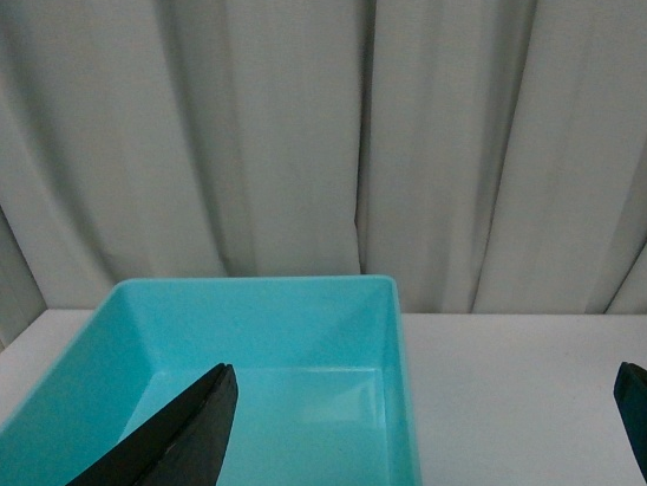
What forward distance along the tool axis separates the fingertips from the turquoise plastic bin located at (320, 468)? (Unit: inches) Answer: 6.3 in ahead.
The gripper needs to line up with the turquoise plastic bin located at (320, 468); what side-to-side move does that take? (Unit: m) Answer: Maybe 0.052 m left.
